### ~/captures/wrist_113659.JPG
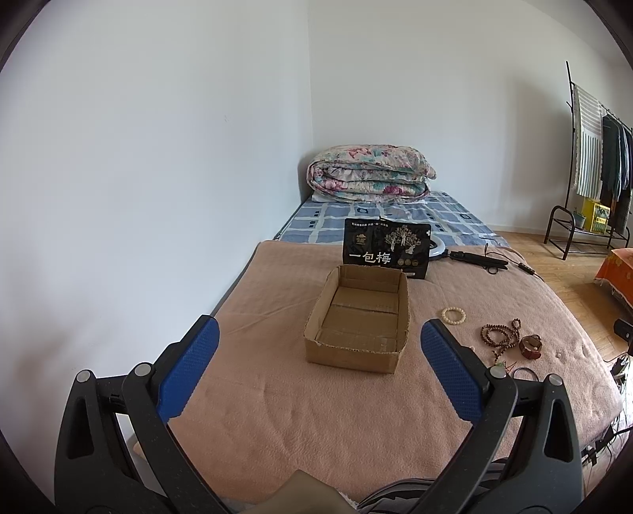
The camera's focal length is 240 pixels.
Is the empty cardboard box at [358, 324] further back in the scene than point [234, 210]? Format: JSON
{"value": false}
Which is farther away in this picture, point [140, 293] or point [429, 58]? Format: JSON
{"value": "point [429, 58]"}
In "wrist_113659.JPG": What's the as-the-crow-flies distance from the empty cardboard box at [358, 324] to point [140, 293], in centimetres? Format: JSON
{"value_cm": 41.5}
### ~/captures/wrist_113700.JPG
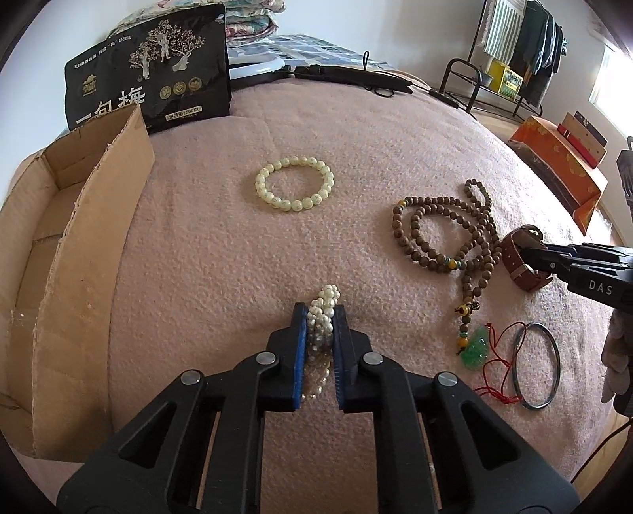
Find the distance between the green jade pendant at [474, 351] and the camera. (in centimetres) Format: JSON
{"value_cm": 11.4}
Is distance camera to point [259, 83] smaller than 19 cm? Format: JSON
{"value": false}
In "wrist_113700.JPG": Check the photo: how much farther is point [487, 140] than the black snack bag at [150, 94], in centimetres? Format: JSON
{"value_cm": 10.3}
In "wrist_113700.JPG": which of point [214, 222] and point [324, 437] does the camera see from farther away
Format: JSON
{"value": "point [214, 222]"}
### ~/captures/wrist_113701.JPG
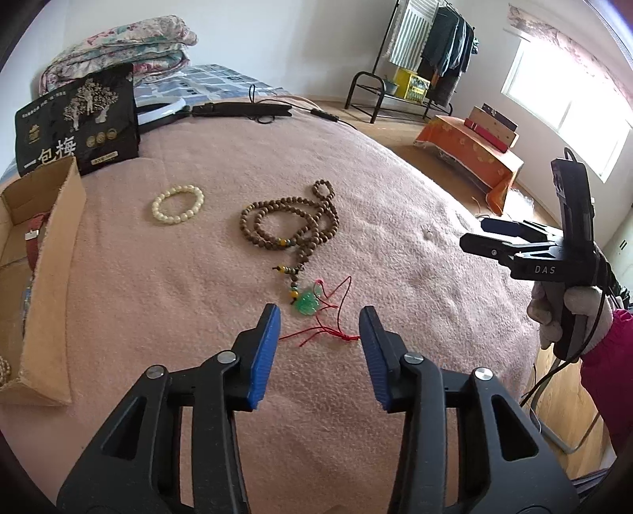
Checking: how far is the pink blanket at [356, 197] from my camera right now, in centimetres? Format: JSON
{"value_cm": 30.7}
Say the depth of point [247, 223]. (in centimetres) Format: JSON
{"value_cm": 22.9}
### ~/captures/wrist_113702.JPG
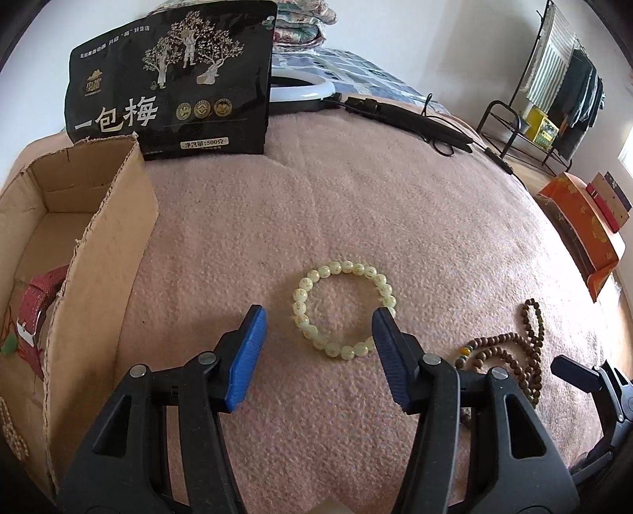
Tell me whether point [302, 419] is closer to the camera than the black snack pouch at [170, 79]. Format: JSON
{"value": true}
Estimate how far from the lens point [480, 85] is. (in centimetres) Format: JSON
{"value_cm": 126.8}
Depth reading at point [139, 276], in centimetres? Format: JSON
{"value_cm": 12.2}
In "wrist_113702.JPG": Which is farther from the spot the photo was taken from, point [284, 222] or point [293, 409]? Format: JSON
{"value": "point [284, 222]"}
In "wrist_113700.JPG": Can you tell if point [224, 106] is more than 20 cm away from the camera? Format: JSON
{"value": true}
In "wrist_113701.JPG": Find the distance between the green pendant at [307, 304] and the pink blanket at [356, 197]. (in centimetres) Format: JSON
{"value_cm": 17.2}
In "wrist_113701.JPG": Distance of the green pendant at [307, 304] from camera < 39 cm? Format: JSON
{"value": true}
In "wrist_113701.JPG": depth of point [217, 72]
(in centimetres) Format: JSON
{"value_cm": 88.5}
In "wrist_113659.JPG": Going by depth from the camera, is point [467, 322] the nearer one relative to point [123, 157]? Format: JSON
{"value": false}
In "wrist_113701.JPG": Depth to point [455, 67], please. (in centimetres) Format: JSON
{"value_cm": 153.7}
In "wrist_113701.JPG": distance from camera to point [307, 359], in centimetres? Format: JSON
{"value_cm": 16.1}
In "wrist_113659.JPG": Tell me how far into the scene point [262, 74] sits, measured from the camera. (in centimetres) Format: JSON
{"value_cm": 69.7}
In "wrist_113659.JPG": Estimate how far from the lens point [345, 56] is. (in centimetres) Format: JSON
{"value_cm": 136.5}
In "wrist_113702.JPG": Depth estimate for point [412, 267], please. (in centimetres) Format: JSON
{"value_cm": 15.9}
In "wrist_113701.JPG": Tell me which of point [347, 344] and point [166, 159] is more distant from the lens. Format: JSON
{"value": "point [166, 159]"}
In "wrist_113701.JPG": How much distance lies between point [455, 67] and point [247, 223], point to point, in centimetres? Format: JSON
{"value_cm": 253.6}
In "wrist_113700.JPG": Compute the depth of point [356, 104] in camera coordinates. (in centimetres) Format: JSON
{"value_cm": 29.1}
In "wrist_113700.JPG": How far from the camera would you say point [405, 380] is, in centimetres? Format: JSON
{"value_cm": 6.3}
